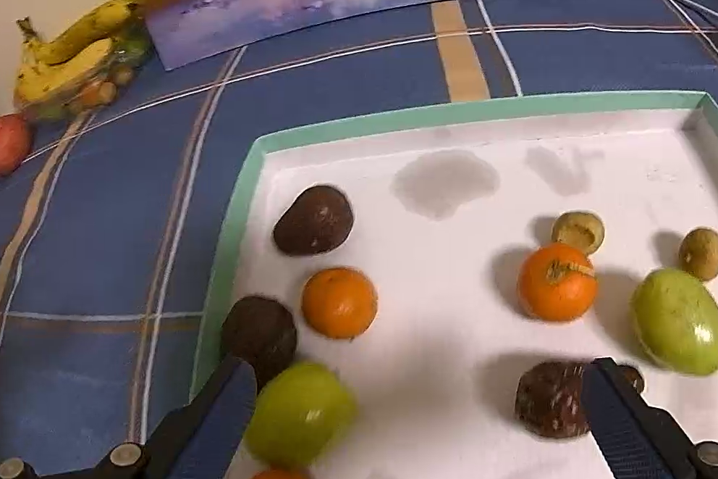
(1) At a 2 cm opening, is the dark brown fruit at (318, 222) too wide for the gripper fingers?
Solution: Yes
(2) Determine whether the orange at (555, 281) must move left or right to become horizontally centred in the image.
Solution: Left
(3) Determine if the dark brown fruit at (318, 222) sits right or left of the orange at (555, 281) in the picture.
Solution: Left
